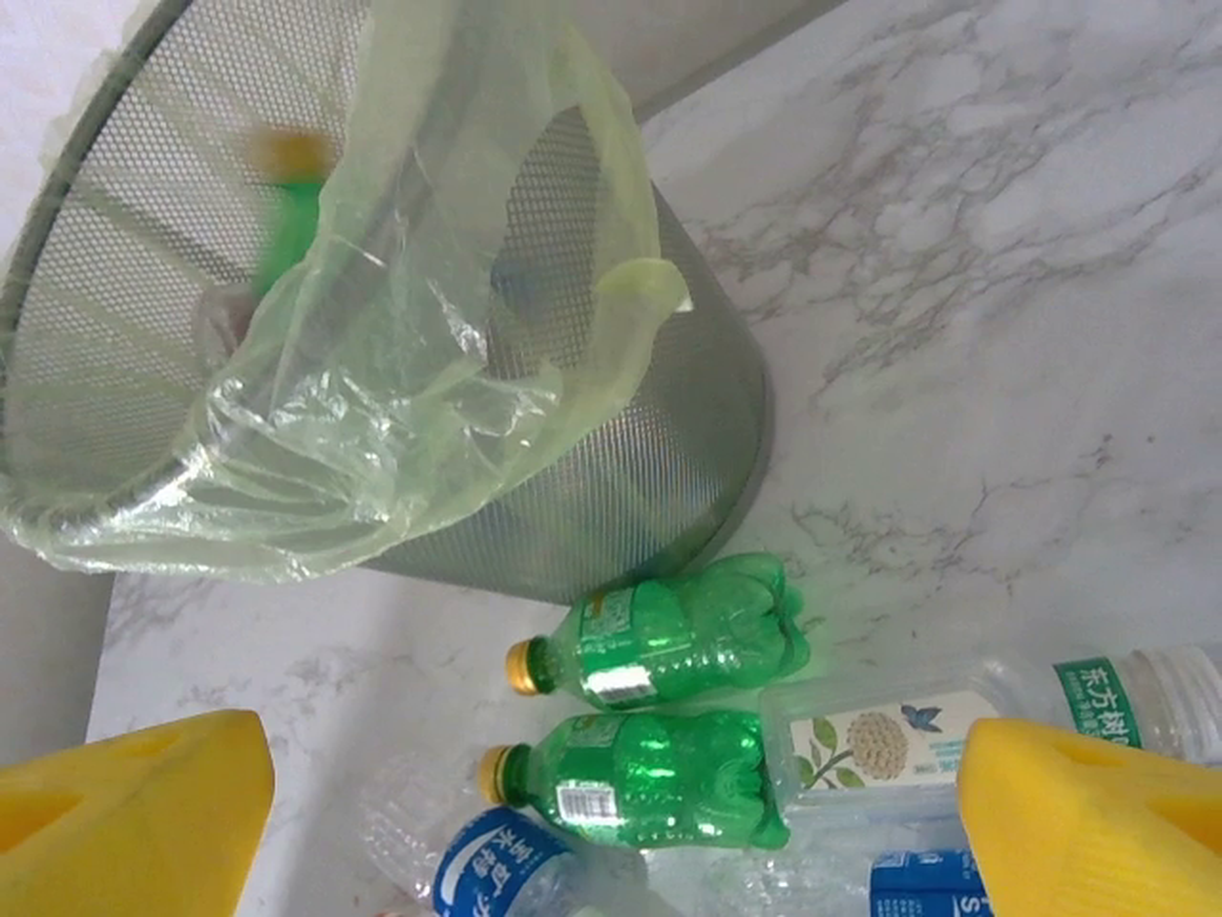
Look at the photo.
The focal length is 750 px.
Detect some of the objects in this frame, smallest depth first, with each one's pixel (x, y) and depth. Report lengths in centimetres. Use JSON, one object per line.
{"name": "translucent yellow trash bag", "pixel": [361, 411], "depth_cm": 17.1}
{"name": "clear plastic bottle", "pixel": [890, 747], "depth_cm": 28.2}
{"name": "mesh trash can", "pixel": [121, 447], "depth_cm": 31.0}
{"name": "green plastic bottle", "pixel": [640, 780], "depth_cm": 33.2}
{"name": "clear plastic bottle", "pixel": [816, 875], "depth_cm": 33.5}
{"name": "green plastic bottle", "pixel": [730, 623], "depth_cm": 33.9}
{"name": "water bottle blue label", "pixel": [482, 872], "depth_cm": 35.5}
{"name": "clear plastic bottle", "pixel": [422, 824], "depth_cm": 45.6}

